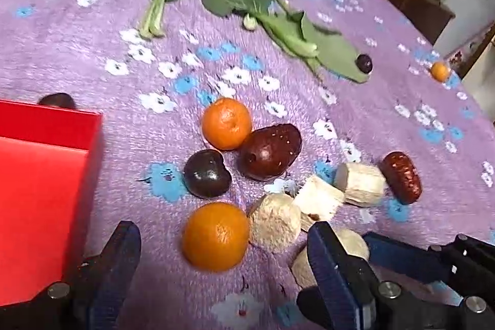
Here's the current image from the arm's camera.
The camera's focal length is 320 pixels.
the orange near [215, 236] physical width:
31 mm
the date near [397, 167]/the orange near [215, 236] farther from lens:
the date
